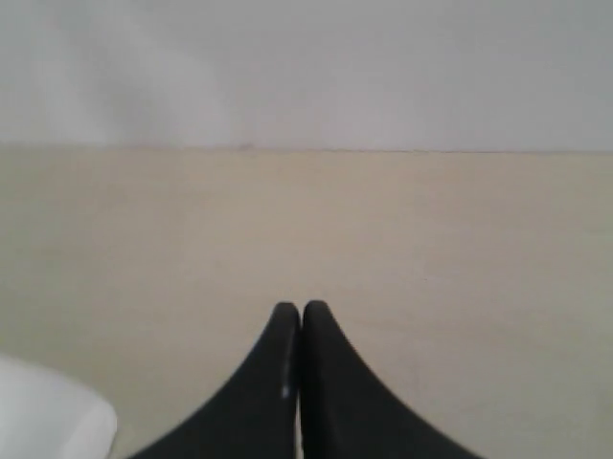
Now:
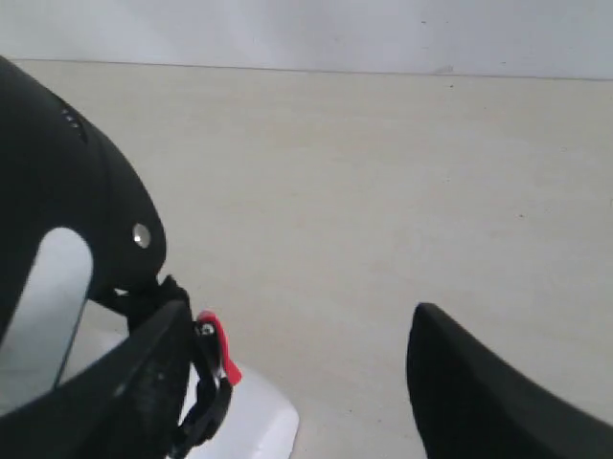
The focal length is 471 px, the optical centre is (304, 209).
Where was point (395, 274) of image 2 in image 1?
[220, 293]
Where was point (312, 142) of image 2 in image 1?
[144, 195]
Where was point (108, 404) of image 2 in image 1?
on the gripper
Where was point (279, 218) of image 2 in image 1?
[109, 259]
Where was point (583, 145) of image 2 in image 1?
[357, 192]
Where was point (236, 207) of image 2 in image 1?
[62, 253]
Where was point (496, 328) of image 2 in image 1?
hidden
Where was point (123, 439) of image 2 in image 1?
on the gripper
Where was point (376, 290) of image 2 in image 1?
[204, 307]
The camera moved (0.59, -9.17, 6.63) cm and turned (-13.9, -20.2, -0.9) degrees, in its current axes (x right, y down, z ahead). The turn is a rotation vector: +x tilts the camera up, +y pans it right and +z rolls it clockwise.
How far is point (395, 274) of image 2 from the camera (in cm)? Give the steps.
In image 1: (220, 293)
Lens distortion: small
With the camera's turn undone = (220, 293) rotated by (13.9, 20.2, 0.9) degrees = (388, 177)
Parallax in y = 177 − 274 = -97 px
Pixels from centre = 177 − 209 = -32 px
Depth = (focal length × move down − pixels from centre × move ahead) / parallax = (471 × (-9.17) − (-32) × 6.63) / (-97) = (-4319.07 − (-212.16)) / (-97) = -4106.91 / (-97) = 42.3 cm
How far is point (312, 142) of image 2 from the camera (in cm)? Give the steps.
In image 1: (144, 195)
Lens distortion: small
With the camera's turn undone = (144, 195) rotated by (13.9, 20.2, 0.9) degrees = (315, 79)
Parallax in y = 79 − 142 = -63 px
Pixels from centre = 79 − 209 = -130 px
Depth = (focal length × move down − pixels from centre × move ahead) / parallax = (471 × (-9.17) − (-130) × 6.63) / (-63) = (-4319.07 − (-861.9)) / (-63) = -3457.17 / (-63) = 54.9 cm
